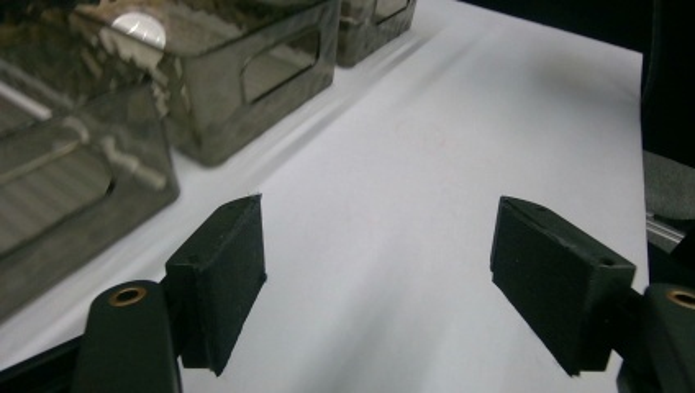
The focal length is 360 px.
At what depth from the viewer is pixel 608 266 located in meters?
0.066

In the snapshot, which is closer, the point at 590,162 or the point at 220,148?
the point at 220,148

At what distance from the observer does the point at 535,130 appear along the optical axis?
30.9 cm

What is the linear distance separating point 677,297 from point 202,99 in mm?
205

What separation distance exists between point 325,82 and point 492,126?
0.486 ft

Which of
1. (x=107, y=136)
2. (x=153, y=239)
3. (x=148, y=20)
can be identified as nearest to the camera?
(x=107, y=136)

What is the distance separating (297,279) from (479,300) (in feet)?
0.322

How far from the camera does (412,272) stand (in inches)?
7.79

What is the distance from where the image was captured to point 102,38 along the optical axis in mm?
195

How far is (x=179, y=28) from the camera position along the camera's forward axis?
361 mm

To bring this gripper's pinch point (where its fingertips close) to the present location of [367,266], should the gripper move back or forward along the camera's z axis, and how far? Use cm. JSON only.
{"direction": "forward", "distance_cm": 8.4}

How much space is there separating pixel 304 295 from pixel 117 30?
0.172 meters

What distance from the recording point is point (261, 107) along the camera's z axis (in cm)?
24.1

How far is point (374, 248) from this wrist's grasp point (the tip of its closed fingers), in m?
0.095

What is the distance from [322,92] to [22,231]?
8.69 inches

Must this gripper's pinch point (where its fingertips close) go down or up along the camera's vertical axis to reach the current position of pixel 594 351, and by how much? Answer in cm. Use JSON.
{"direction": "down", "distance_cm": 2.4}

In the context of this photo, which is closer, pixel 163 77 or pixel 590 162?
pixel 163 77

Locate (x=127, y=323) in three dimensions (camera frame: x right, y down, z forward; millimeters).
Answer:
(-35, 20, 57)

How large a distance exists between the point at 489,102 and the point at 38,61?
0.344 metres

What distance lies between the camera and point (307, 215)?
216mm

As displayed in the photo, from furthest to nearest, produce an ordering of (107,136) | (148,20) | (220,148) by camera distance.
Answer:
1. (148,20)
2. (220,148)
3. (107,136)

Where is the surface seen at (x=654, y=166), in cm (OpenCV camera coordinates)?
(107.9, -10.8, 123.9)

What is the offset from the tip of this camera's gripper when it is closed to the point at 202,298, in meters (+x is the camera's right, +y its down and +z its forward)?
(-0.037, 0.012, -0.046)

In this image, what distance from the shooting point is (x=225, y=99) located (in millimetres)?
209

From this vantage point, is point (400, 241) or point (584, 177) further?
point (584, 177)

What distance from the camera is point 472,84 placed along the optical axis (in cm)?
35.0

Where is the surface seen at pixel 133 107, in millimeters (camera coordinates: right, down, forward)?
(-96, -40, 158)
